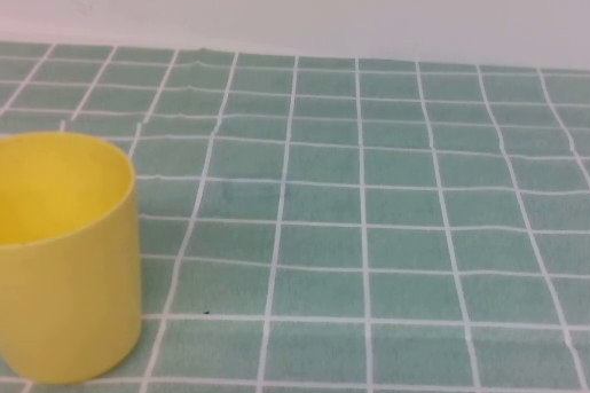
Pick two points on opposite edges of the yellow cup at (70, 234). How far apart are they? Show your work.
True size: about 10.4 cm
Opposite edges: (70, 133), (70, 382)
Apparent size = 382 - 133 = 249 px
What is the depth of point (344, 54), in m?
0.582
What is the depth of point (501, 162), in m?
0.468
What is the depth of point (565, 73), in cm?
57.9
